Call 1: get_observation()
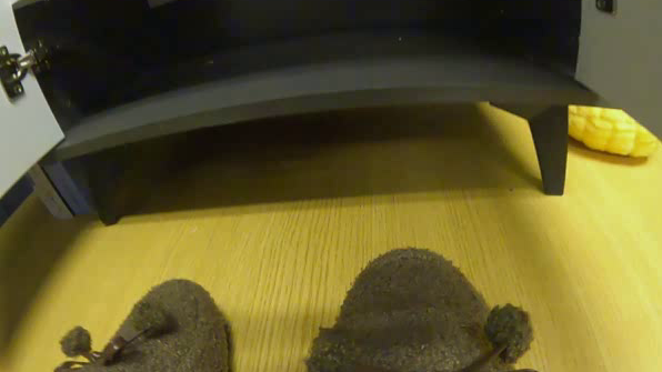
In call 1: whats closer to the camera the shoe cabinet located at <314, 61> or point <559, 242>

point <559, 242>

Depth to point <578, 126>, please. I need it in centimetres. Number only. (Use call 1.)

33.0

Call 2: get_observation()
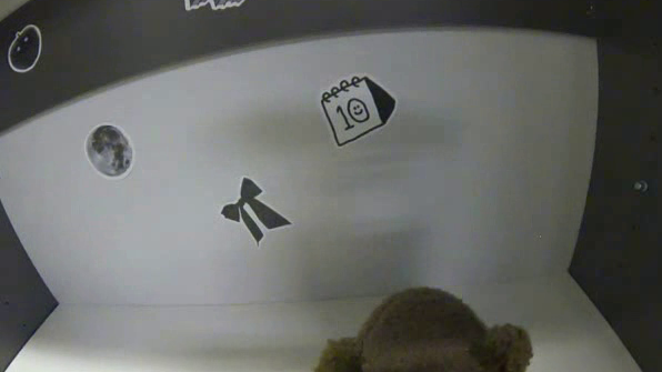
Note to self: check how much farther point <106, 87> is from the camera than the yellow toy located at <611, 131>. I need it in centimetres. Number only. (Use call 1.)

6.6

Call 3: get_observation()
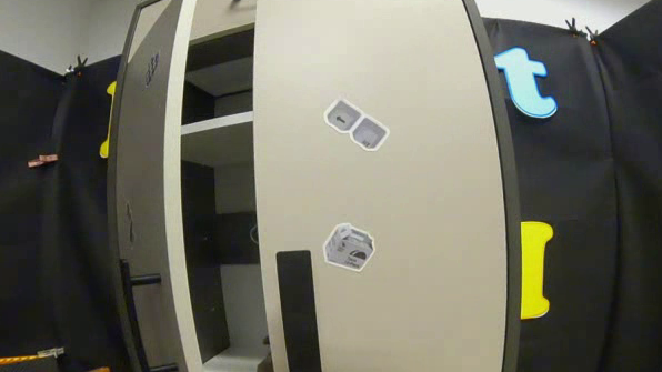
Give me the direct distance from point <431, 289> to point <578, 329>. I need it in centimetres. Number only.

93.6

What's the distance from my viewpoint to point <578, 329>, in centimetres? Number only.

85.0

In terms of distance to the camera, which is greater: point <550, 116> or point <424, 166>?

point <550, 116>

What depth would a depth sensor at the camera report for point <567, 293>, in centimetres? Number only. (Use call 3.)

87.7

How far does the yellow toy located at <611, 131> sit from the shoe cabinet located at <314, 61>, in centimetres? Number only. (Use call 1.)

32.4

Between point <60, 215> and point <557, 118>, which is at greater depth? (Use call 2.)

point <60, 215>

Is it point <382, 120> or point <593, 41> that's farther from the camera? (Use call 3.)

point <593, 41>

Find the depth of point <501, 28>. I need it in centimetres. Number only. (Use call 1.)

36.0

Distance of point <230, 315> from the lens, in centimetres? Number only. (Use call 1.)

23.2

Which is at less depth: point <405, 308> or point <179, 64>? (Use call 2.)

point <405, 308>

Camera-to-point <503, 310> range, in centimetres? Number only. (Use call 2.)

22.0

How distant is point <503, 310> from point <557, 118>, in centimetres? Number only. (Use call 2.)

15.8

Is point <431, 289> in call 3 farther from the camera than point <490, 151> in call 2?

yes

